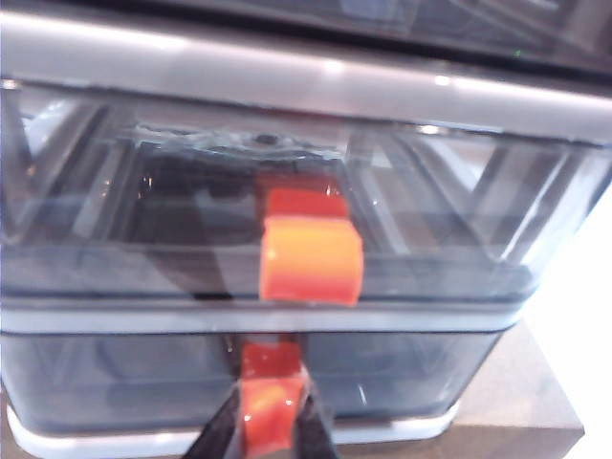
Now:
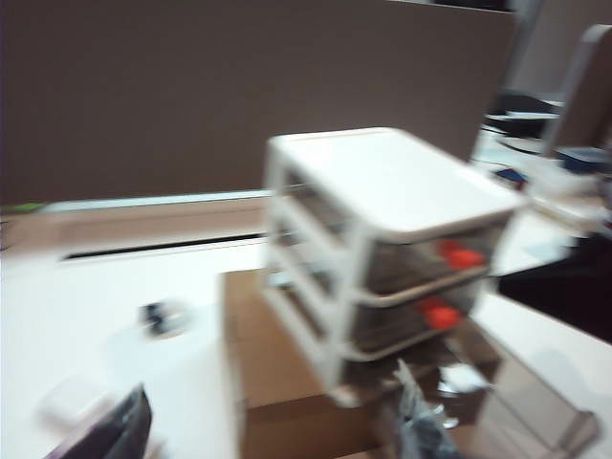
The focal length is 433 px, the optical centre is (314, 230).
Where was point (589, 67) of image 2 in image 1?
out of view
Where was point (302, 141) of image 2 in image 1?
out of view
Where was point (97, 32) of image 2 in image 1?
out of view
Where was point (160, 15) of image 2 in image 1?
out of view
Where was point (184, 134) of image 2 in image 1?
out of view
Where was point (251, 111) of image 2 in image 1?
out of view
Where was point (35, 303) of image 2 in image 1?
out of view
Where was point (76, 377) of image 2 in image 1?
out of view
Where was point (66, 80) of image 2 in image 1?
out of view
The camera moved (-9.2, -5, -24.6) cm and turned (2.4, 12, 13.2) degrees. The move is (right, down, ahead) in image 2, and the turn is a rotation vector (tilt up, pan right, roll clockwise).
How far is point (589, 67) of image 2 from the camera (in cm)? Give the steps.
Match in image 1: out of view, so can't triangulate
Depth ≈ 89.0 cm
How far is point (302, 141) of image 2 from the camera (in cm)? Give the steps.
Match in image 1: out of view, so can't triangulate
Depth ≈ 39.6 cm
